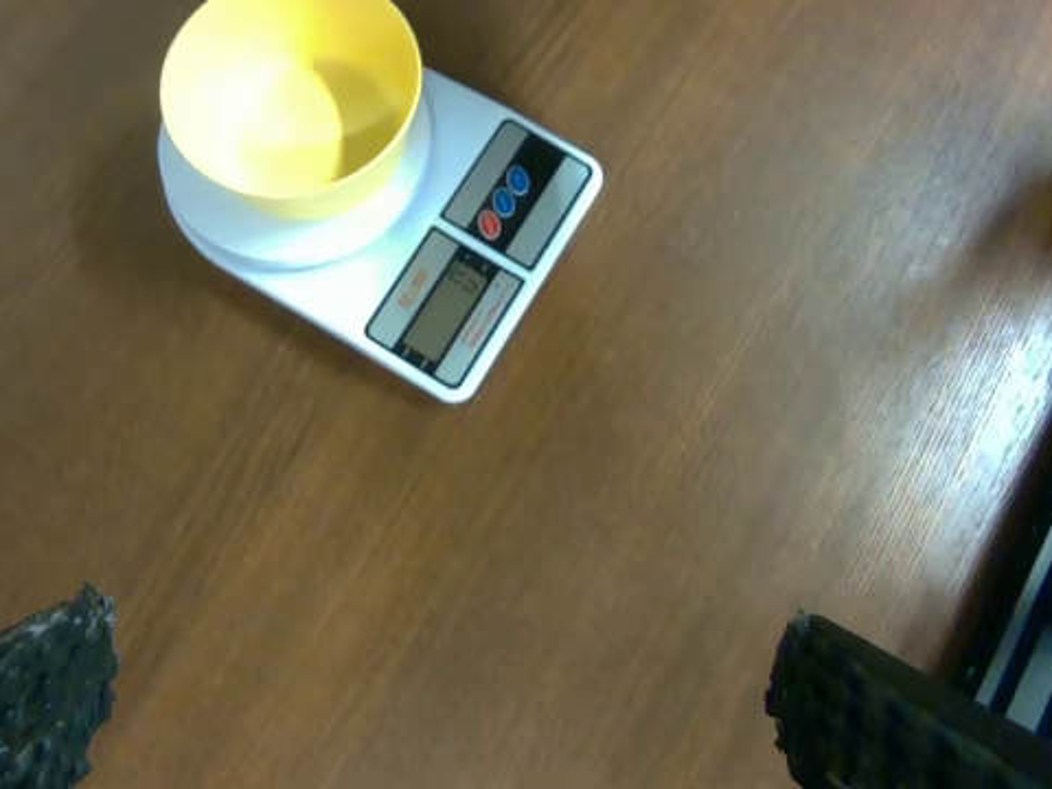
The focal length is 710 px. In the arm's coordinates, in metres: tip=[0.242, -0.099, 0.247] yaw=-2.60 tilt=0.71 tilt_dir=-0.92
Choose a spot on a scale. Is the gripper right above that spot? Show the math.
Scale: at (408, 277)
Spot straight below the gripper: (497, 596)
Error right in the image ≈ -0.043 m
Error up in the image ≈ 0.155 m
Image right, in the arm's axes = (cos(yaw), sin(yaw)) = (cos(-2.60), sin(-2.60)) = (-0.857, -0.516)
Image up, in the arm's axes = (-sin(yaw), cos(yaw)) = (0.516, -0.857)
Move = error right × image right + error up × image up = -0.043 × (-0.857, -0.516) + 0.155 × (0.516, -0.857) = (0.117, -0.111) m
New position = tip + move = (0.242, -0.099) + (0.117, -0.111) = (0.359, -0.210) m
Length of the move = √(0.117² + (-0.111)²) = 0.161 m
Lined up (within 0.02 m)? 0.161 ≥ 0.02, so no
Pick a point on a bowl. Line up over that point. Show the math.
Bowl: at (292, 99)
Spot straight below the gripper: (497, 596)
Error right in the image ≈ -0.103 m
Error up in the image ≈ 0.245 m
Image right, in the arm's axes = (cos(yaw), sin(yaw)) = (cos(-2.60), sin(-2.60)) = (-0.857, -0.516)
Image up, in the arm's axes = (-sin(yaw), cos(yaw)) = (0.516, -0.857)
Move = error right × image right + error up × image up = -0.103 × (-0.857, -0.516) + 0.245 × (0.516, -0.857) = (0.215, -0.157) m
New position = tip + move = (0.242, -0.099) + (0.215, -0.157) = (0.457, -0.256) m
Length of the move = √(0.215² + (-0.157)²) = 0.266 m
Lined up to begin with (within 0.02 m)? 0.266 ≥ 0.02, so no
